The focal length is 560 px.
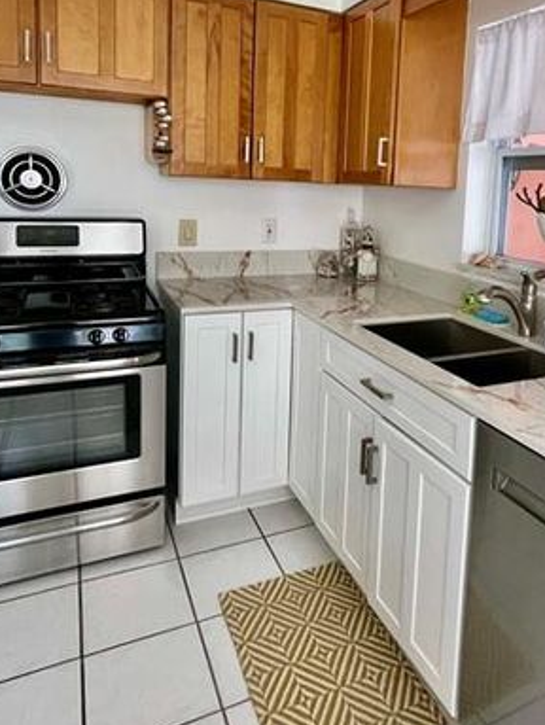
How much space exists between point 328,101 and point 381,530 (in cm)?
179

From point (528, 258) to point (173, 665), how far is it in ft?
5.79

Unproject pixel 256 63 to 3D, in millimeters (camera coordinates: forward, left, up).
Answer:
(2244, 72, 1287)

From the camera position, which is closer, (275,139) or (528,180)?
(528,180)

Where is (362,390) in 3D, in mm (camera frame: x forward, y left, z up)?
(1831, -297, -75)

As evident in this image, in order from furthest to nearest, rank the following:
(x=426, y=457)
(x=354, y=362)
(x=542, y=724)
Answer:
(x=354, y=362) > (x=426, y=457) > (x=542, y=724)

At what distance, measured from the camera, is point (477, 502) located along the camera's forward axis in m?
1.35

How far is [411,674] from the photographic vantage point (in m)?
1.84

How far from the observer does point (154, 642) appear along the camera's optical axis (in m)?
1.98

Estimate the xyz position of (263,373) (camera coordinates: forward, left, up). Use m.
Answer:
(2.34, 0.02, -0.02)

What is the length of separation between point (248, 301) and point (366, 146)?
2.67 feet

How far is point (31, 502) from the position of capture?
7.08 ft

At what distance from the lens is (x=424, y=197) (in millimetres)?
2362

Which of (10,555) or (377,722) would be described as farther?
(10,555)

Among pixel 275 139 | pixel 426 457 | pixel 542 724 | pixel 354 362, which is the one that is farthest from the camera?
pixel 275 139

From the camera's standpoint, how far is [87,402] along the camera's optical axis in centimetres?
215

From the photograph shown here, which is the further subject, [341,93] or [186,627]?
[341,93]

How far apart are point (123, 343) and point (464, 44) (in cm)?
176

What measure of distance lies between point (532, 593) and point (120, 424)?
149cm

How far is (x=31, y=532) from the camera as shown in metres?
2.18

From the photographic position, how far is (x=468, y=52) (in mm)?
2008

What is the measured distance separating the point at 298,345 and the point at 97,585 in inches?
42.2

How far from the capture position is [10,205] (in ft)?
7.92
